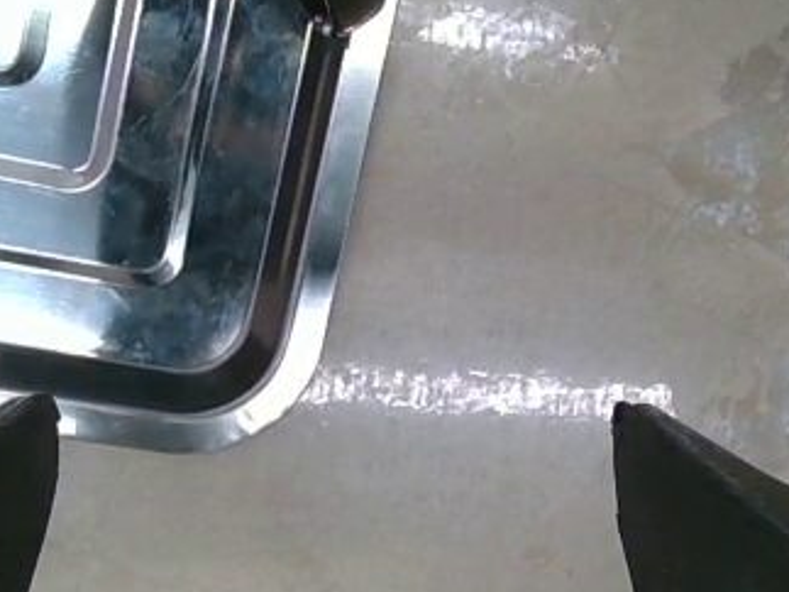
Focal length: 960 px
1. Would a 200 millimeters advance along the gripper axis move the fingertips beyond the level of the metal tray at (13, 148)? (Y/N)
Y
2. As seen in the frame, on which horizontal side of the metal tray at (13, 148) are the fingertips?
right
